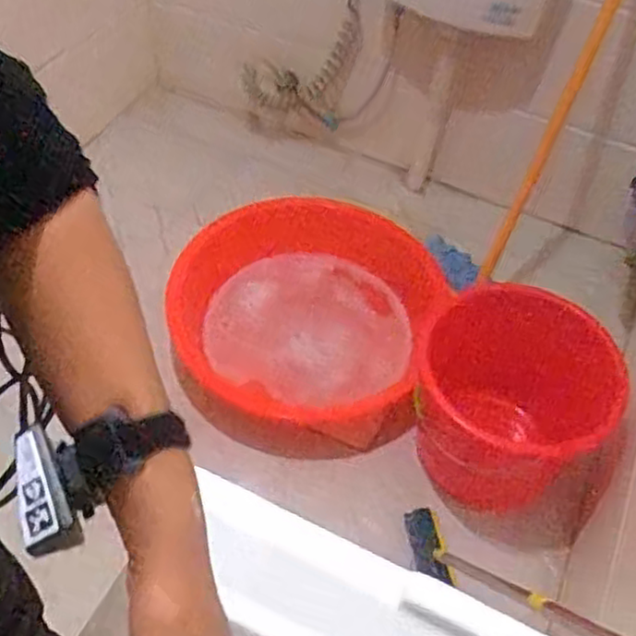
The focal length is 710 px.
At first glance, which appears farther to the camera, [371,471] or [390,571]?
[371,471]

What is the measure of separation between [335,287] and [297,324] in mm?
133

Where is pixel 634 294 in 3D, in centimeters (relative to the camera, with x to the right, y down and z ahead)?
(74.0, -5.6, 166.2)

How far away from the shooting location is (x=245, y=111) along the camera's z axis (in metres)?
2.047

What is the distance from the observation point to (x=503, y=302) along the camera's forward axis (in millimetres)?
1407

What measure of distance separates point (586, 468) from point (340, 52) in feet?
3.643

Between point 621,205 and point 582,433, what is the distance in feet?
1.599

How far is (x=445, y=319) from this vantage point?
1.518 meters

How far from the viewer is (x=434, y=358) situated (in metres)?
1.540

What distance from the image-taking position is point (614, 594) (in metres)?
1.267

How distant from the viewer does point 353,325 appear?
168.6 centimetres

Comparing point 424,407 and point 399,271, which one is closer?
point 424,407

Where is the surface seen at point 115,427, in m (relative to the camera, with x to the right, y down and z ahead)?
(-0.110, 0.060, 0.384)

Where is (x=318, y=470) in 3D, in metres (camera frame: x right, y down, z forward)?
(0.002, 0.314, 1.461)

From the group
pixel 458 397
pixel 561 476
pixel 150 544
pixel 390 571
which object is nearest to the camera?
pixel 150 544

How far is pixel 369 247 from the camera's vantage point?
1690 mm

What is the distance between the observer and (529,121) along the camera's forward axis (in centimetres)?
169.6

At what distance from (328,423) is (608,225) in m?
0.766

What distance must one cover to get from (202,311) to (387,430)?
52.4 centimetres

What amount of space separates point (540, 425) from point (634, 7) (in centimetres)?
86.0

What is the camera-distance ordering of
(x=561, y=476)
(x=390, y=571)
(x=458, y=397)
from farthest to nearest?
(x=458, y=397)
(x=561, y=476)
(x=390, y=571)

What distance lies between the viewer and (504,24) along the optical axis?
4.811ft

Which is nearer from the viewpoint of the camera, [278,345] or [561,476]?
[561,476]
